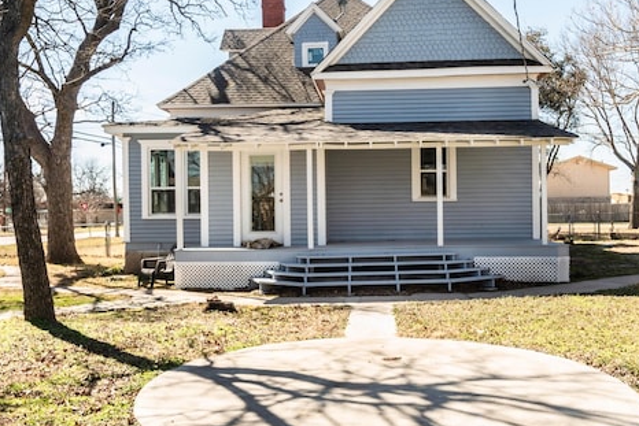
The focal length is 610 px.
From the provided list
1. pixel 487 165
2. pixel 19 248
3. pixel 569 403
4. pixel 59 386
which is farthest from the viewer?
pixel 487 165

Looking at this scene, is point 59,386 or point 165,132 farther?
point 165,132

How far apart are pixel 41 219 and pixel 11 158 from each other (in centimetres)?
5271

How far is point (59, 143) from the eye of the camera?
20.1 m

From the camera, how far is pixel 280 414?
502 cm

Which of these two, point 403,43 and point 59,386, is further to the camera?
point 403,43

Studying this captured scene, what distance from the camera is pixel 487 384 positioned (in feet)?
19.0

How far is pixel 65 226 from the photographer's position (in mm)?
19924

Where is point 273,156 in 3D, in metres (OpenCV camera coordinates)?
(-1.09, -1.34, 14.69)

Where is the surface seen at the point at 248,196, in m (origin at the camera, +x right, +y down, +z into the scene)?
(-1.69, -0.39, 14.74)

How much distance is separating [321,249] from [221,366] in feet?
22.9

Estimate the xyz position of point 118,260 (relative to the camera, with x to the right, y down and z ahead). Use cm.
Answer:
(-689, 165, 2116)

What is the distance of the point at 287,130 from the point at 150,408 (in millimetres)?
9484

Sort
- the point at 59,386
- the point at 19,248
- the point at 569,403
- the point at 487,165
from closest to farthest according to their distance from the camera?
the point at 569,403, the point at 59,386, the point at 19,248, the point at 487,165

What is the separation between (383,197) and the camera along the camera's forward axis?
15420 millimetres

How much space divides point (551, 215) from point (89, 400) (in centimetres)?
4644

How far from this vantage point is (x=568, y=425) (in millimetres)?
4616

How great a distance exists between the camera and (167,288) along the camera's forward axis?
13846mm

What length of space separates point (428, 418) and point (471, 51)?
1217cm

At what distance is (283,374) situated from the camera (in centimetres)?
630

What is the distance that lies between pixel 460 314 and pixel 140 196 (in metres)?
10.3

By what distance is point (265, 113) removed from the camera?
55.9 feet
